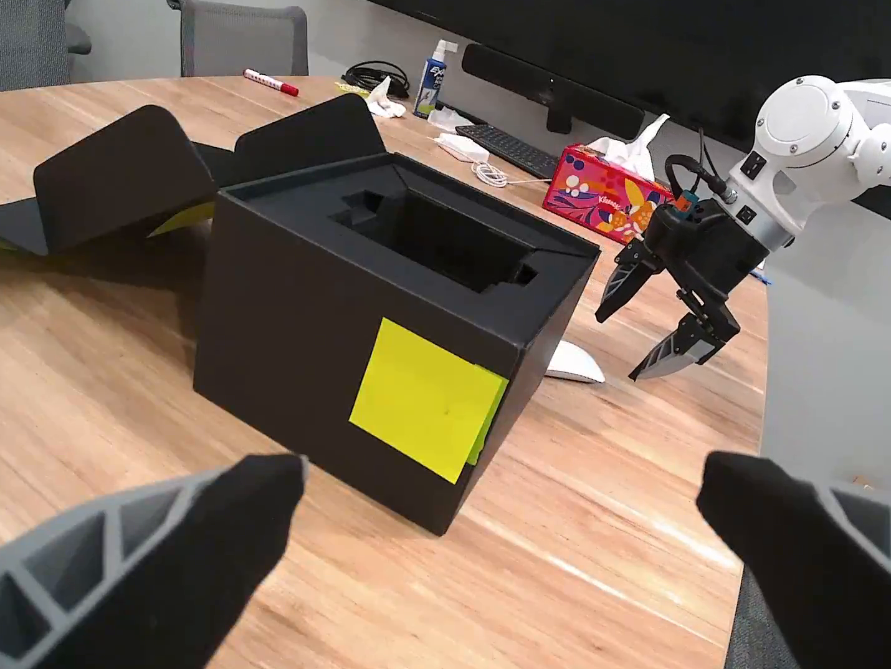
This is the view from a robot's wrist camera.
Moving the yellow sticky note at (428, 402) and the mouse only sideways so that one eclipses the other as seen from the camera, which gets eclipsed, the yellow sticky note or the mouse? -> The mouse.
Flicking between left and right images of a stereo camera here, which would appear to jump less: the yellow sticky note or the mouse? -> The mouse.
If you removed whichever of the yellow sticky note or the mouse is further right in the image, which would remain? -> The yellow sticky note.
If you average the pixel positions of the yellow sticky note and the mouse, is the result to the left or right of the yellow sticky note? -> Right.
